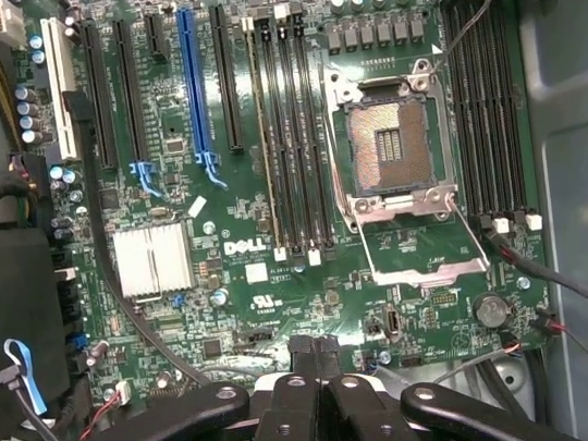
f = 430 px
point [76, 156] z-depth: 25.9 centimetres.
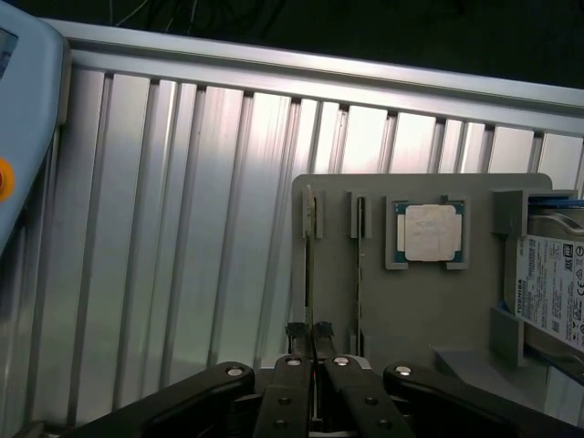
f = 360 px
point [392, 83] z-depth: 29.2 centimetres.
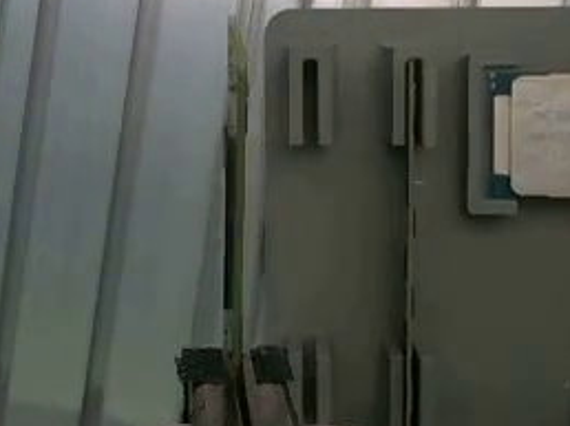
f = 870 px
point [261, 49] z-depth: 33.4 centimetres.
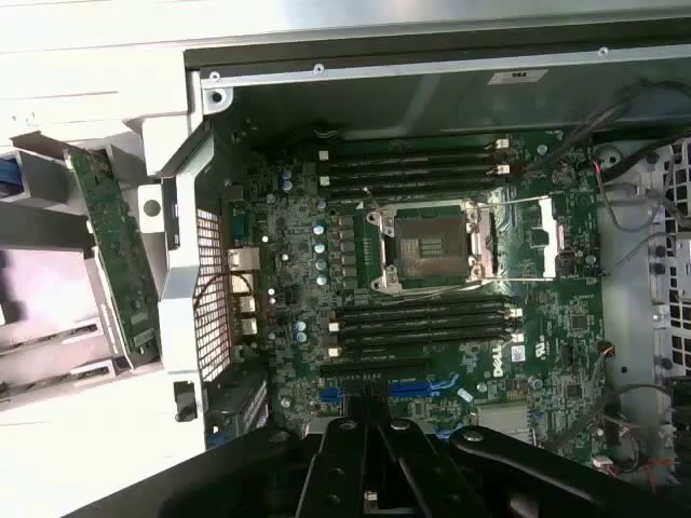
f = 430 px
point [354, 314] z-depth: 35.2 centimetres.
